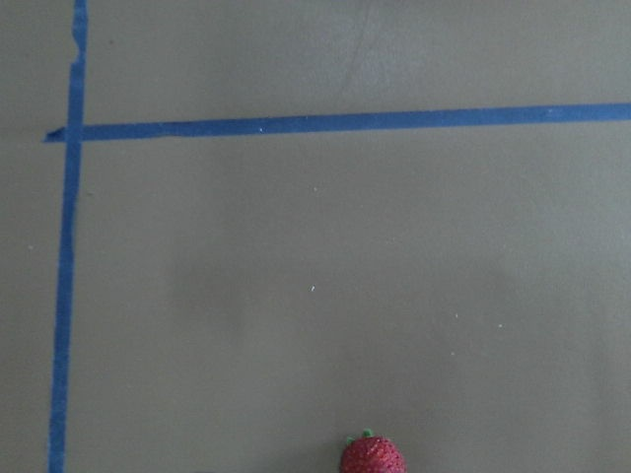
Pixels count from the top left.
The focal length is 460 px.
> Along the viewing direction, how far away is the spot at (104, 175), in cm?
Looks like 26.8 cm.
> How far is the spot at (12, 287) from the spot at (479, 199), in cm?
~27.2 cm
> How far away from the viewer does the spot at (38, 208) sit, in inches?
It's 10.5 in away.
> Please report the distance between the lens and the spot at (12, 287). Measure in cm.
Approximately 26.4 cm.
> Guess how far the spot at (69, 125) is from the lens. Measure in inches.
Maybe 10.7 in.
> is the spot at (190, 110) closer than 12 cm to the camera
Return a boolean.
False
